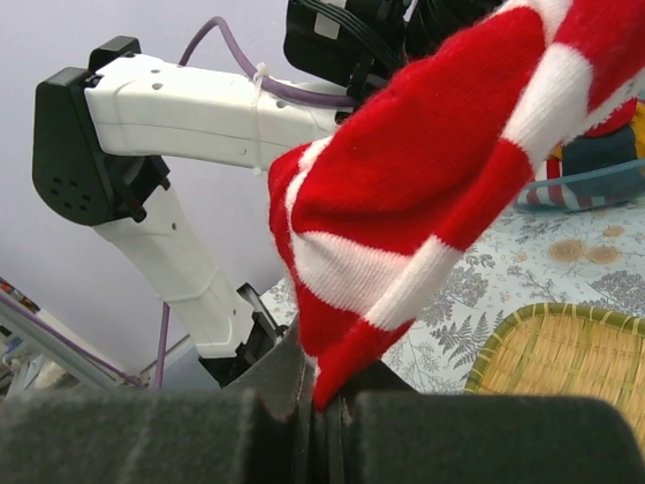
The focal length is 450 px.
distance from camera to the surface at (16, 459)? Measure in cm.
Depth: 3.1 cm.

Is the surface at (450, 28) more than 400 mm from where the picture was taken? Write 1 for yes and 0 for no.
0

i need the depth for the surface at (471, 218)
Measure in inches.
I'd say 2.8 in.

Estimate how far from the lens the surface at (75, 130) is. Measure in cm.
It's 32.1 cm away.

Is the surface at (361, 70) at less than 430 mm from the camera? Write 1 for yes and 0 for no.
1

